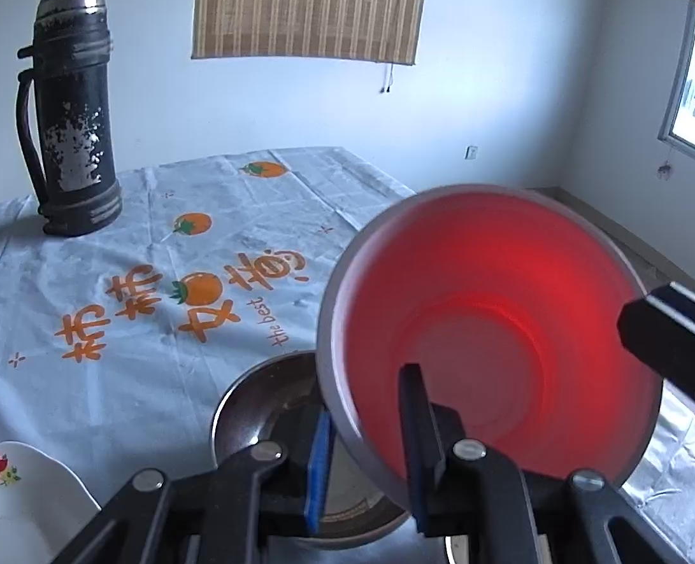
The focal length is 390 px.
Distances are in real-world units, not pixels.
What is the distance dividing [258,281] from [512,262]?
0.994ft

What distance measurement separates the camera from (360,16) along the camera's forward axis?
1.613 meters

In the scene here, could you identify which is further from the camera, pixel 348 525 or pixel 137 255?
pixel 137 255

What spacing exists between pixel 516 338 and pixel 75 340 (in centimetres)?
36.0

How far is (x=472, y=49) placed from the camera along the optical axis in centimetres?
195.9

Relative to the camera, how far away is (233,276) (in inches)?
16.02

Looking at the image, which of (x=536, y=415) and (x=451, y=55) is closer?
(x=536, y=415)

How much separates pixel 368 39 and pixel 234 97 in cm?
73.7

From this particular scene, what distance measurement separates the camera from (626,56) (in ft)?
6.967

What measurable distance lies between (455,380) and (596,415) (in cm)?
6.1

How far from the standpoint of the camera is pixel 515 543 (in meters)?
0.050

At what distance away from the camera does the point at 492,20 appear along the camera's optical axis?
6.165 feet

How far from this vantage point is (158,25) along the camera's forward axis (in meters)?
1.246

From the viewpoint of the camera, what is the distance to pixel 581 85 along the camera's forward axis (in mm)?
2487

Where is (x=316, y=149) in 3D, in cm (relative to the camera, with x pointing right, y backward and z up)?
(-6.9, -80.0, 28.4)

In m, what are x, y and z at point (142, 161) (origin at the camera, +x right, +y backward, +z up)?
(-0.951, -1.559, 0.549)

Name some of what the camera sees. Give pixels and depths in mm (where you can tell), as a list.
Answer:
- table (62, 302): 335 mm
- red bowl (499, 352): 154 mm
- flask (72, 117): 359 mm
- steel bowl (266, 416)
